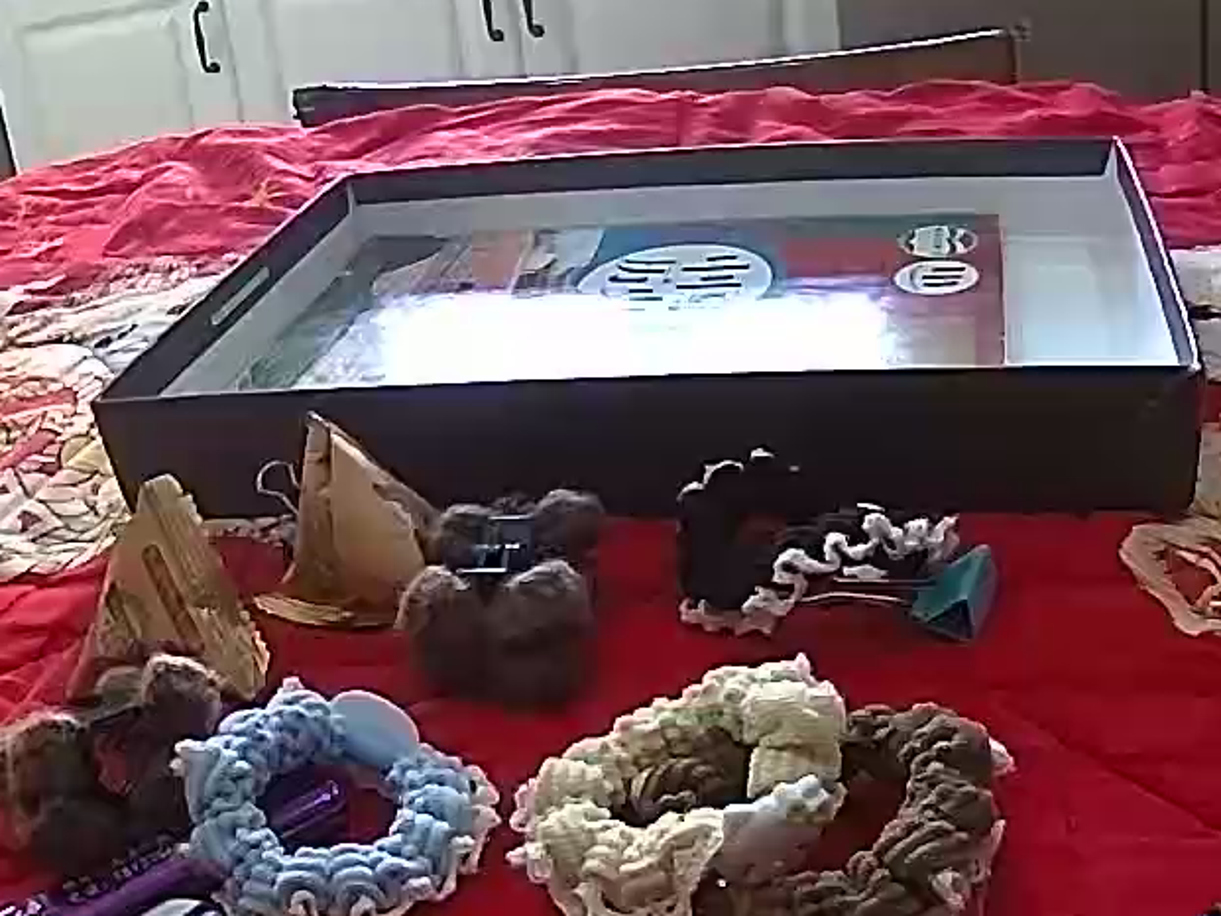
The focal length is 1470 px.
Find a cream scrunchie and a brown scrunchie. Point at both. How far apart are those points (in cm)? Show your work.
Cream scrunchie: at (608, 875), depth ≈ 26.1 cm
Brown scrunchie: at (903, 883), depth ≈ 24.4 cm
Offset across the image ≈ 5.1 cm
Depth offset = 26.1 − 24.4 = 1.7 cm
Total distance = √(offset across the image² + depth offset²) = √(5.1² + 1.7²) = 5.4 cm
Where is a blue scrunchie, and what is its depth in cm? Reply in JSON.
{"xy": [282, 893], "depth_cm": 26.4}
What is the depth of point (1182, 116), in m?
0.686
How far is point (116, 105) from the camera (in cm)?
206.5
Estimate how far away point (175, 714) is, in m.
0.296
